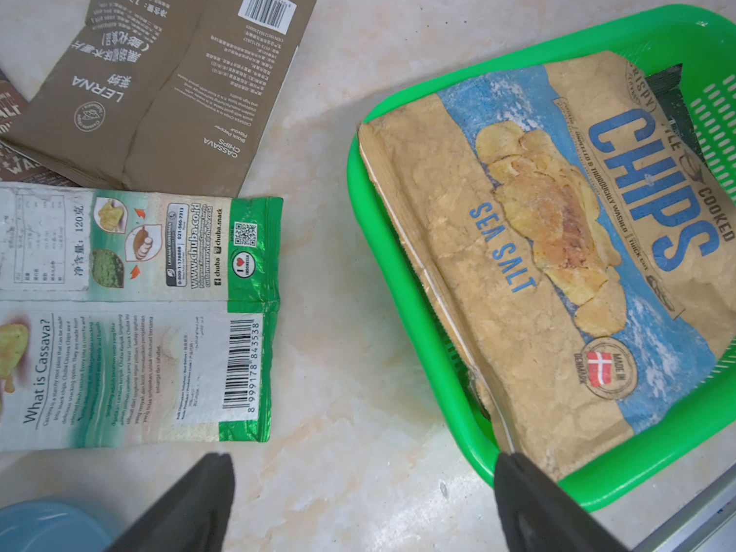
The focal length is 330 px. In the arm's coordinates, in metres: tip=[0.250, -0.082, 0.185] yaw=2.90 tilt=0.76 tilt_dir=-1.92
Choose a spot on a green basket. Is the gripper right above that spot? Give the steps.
Green basket: pixel (699, 36)
Going straight down, the gripper lands at: (331, 406)
Error right in the image ≈ 0.306 m
Error up in the image ≈ 0.282 m
Image right, in the arm's axes = (cos(yaw), sin(yaw)) = (cos(2.90), sin(2.90)) = (-0.971, 0.239)
Image up, in the arm's axes = (-sin(yaw), cos(yaw)) = (-0.239, -0.971)
Move = error right × image right + error up × image up = 0.306 × (-0.971, 0.239) + 0.282 × (-0.239, -0.971) = (-0.365, -0.201) m
Target = tip + move = (0.250, -0.082) + (-0.365, -0.201) = (-0.115, -0.283) m
Distance to move = √((-0.365)² + (-0.201)²) = 0.417 m
Lined up (within 0.02 m)? 0.417 ≥ 0.02, so no
